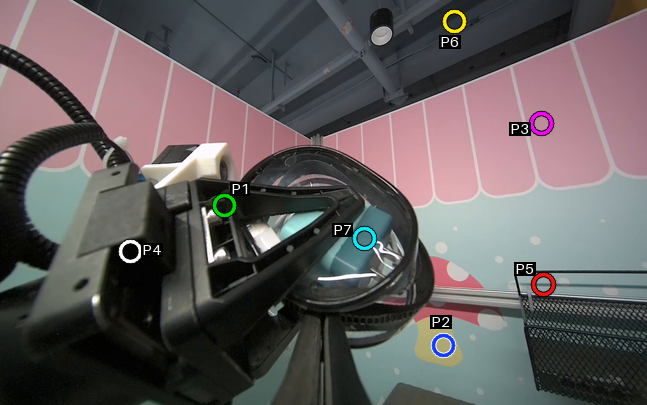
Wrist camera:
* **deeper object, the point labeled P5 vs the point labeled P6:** the point labeled P6
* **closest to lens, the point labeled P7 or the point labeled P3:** the point labeled P7
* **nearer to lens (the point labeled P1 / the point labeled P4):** the point labeled P4
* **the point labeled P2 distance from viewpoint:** 54.2 cm
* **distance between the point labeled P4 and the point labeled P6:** 298.2 cm
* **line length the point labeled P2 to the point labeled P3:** 52.8 cm
